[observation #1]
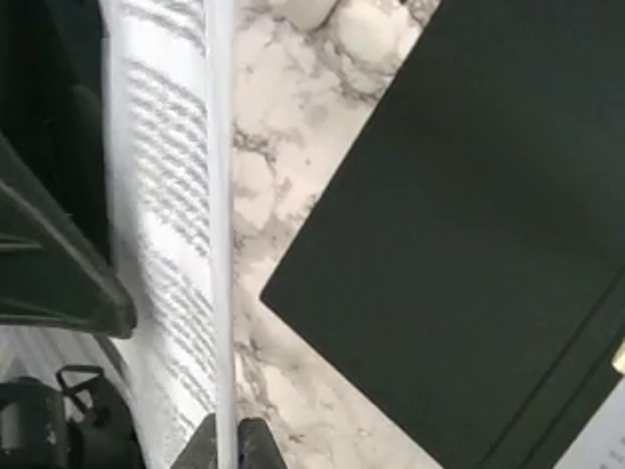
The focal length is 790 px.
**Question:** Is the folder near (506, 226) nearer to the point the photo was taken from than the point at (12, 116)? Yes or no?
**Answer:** no

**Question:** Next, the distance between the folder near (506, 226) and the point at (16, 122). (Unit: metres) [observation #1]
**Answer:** 0.324 m

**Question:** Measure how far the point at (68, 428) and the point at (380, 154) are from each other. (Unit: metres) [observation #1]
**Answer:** 0.315 m

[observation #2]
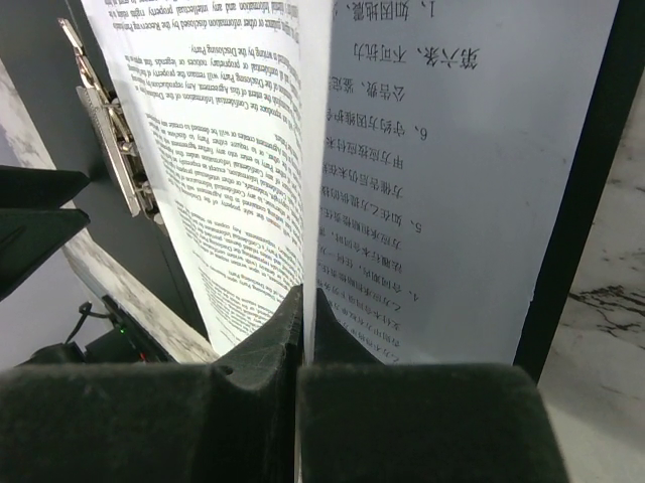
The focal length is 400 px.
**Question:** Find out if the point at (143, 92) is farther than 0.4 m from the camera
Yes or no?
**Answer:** no

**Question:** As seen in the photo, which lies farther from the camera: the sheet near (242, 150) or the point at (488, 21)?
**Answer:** the sheet near (242, 150)

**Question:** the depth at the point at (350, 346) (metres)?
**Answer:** 0.088 m

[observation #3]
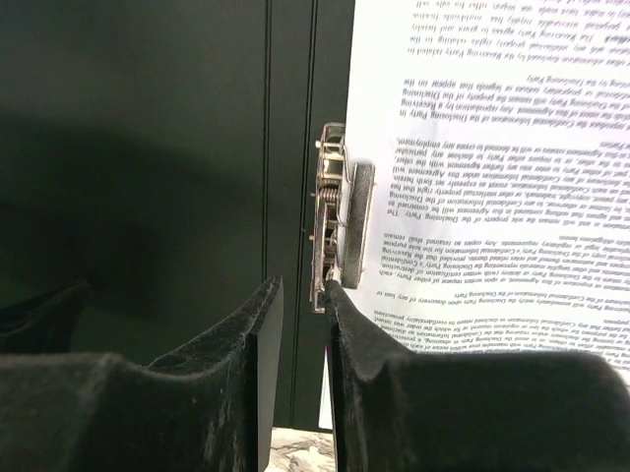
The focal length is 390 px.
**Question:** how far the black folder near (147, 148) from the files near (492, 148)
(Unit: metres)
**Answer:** 0.165 m

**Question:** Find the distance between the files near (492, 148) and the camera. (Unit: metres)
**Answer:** 0.175 m

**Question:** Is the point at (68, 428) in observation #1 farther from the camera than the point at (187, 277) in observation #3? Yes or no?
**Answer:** yes

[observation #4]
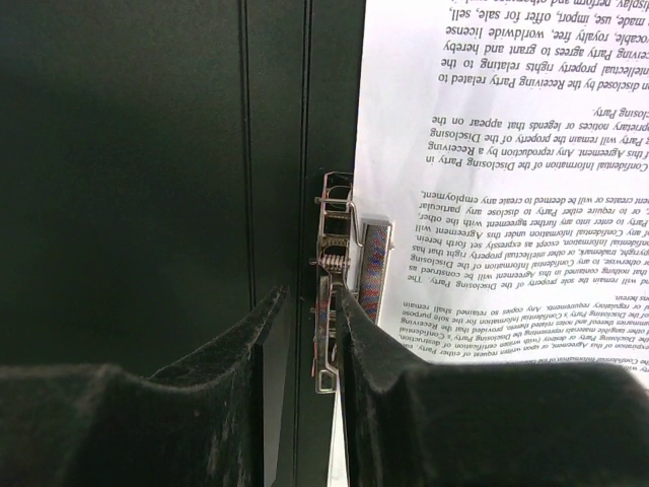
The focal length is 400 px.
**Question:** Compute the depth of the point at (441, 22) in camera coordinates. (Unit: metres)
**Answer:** 0.113 m

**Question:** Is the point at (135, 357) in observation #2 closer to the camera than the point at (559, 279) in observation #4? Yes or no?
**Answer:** no

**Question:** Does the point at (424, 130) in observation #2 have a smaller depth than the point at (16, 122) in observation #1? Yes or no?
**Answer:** yes

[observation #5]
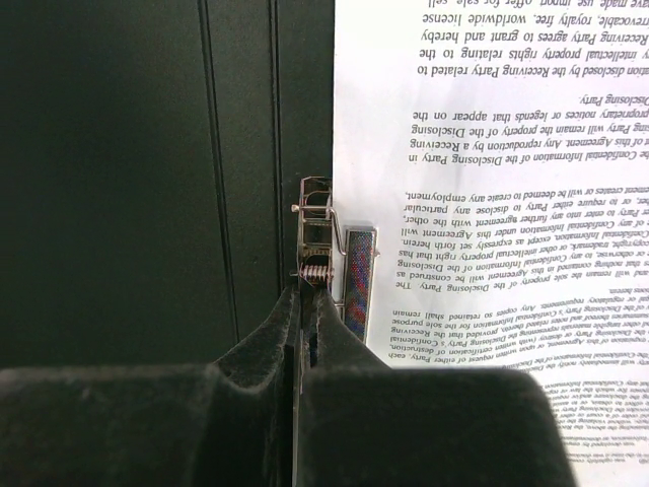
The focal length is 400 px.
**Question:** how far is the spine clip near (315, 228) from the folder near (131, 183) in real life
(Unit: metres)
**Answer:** 0.078 m

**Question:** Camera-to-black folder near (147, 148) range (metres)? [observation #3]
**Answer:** 0.190 m

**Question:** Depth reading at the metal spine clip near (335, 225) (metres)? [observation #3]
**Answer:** 0.195 m

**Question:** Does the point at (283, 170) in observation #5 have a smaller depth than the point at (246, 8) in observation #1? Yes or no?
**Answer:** yes

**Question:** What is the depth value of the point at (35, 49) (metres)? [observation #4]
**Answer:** 0.122 m

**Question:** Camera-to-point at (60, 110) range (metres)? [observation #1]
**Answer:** 0.252 m

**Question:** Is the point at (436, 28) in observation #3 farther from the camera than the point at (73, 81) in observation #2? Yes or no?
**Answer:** no

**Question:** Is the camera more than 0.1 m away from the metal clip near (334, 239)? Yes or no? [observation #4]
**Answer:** yes

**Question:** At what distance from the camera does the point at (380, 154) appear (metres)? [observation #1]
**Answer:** 0.583 m

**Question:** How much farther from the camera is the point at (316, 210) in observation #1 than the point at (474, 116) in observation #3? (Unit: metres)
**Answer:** 0.436 m

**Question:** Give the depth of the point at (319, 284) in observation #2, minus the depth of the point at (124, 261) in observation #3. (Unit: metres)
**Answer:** -0.055 m

